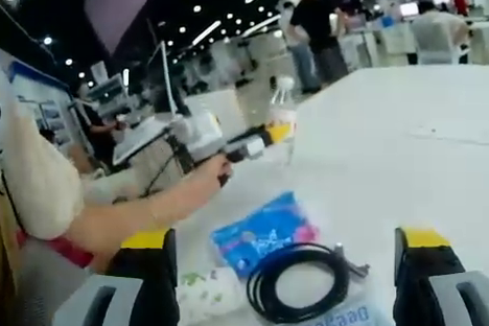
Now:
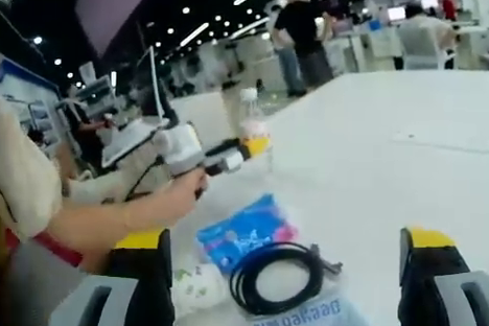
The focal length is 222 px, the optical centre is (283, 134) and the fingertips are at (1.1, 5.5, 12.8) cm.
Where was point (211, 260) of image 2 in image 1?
[227, 263]
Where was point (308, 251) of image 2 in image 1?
[332, 252]
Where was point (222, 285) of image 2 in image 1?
[239, 290]
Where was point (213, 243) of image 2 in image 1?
[229, 245]
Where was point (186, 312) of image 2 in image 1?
[200, 319]
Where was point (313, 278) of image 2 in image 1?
[339, 282]
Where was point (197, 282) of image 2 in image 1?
[212, 288]
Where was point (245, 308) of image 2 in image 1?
[263, 316]
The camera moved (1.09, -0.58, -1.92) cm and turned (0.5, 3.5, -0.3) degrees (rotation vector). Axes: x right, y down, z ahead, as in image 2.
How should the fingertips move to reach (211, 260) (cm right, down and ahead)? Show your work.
Same point in image 1: (227, 263)
Lens distortion: too large to triangulate
Estimated depth: about 25.3 cm
Right of the camera: about -9.7 cm
Down from the camera: about 17.1 cm
From the fingertips = (right, down, depth) - fingertips = (-9.7, 17.1, 25.3) - (1.1, 5.5, 12.8) = (-10.8, 11.6, 12.5) cm
Would closing now pinch that exact spot? no
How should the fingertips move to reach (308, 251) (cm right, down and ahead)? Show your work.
Same point in image 1: (332, 252)
Lens distortion: too large to triangulate
Estimated depth: about 23.8 cm
Right of the camera: about 3.0 cm
Down from the camera: about 14.0 cm
From the fingertips = (right, down, depth) - fingertips = (3.0, 14.0, 23.8) - (1.1, 5.5, 12.8) = (1.9, 8.5, 11.0) cm
Would closing now pinch that exact spot? no
